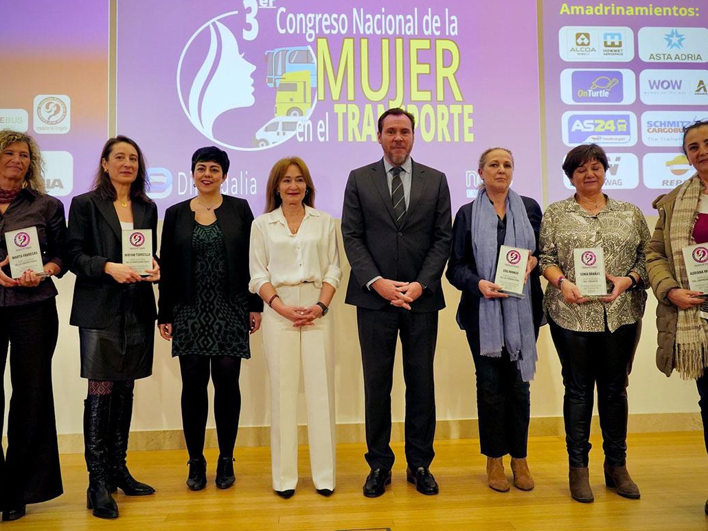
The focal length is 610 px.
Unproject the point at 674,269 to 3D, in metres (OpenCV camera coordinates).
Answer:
(1.38, 0.02, 2.60)

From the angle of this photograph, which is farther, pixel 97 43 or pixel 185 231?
pixel 97 43

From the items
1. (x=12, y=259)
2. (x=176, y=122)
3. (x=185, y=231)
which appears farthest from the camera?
(x=176, y=122)

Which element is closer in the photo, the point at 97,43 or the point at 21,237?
the point at 21,237

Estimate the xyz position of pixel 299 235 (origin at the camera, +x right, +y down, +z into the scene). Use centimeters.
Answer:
(-27, -15, 303)

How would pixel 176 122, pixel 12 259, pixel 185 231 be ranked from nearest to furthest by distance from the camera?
pixel 12 259 → pixel 185 231 → pixel 176 122

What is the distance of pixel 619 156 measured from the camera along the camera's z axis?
13.9 ft

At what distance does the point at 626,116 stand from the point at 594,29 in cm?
66

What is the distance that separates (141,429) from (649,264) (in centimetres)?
319

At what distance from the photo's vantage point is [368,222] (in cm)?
304

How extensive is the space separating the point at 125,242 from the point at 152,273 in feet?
0.61

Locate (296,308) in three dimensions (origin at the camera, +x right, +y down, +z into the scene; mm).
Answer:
(-280, 207, 2948)

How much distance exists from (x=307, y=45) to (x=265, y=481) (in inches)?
109

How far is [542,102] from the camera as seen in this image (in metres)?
4.21

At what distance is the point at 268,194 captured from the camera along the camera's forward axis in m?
3.17

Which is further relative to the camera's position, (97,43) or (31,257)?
(97,43)

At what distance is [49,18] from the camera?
13.3 ft

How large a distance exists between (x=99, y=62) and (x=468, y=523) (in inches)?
141

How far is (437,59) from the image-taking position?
416 cm

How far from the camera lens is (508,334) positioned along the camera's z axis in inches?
115

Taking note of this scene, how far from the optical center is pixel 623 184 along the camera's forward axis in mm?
4222

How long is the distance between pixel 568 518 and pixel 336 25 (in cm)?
329

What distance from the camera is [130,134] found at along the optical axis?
4.01 meters
